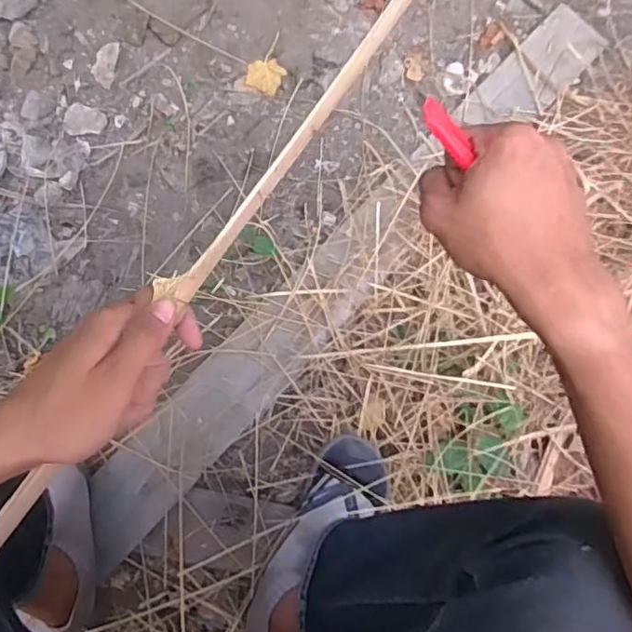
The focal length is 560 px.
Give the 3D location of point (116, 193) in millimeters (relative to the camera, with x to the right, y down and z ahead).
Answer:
(-325, -201, 845)

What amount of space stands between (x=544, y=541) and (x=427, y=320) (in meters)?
0.507

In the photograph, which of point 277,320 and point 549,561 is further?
point 277,320

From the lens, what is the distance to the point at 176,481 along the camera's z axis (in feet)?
2.506

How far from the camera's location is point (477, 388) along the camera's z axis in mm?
876

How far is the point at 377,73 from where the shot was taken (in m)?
0.966

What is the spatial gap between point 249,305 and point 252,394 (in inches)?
5.22

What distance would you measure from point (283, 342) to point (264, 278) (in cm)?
10.3

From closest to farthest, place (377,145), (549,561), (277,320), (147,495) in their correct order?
(549,561)
(147,495)
(277,320)
(377,145)

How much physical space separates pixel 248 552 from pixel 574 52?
0.950 meters

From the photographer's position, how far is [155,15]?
0.866 meters

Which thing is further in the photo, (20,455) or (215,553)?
(215,553)

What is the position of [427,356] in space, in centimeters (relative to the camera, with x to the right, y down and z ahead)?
(15.1, 5.3, 88.9)

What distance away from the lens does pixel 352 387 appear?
868 mm

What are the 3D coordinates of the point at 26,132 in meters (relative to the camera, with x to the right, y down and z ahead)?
(-0.465, -0.296, 0.800)

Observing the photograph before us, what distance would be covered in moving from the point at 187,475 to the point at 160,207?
0.408 meters

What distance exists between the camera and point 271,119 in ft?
3.024

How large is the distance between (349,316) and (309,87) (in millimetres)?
393

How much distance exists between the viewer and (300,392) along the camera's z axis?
85.2 cm

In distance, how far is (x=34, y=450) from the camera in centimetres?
28.1

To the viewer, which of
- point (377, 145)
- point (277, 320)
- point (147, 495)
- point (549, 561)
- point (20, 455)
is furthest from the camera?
point (377, 145)

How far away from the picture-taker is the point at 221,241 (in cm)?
34.0

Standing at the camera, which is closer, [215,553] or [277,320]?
[215,553]
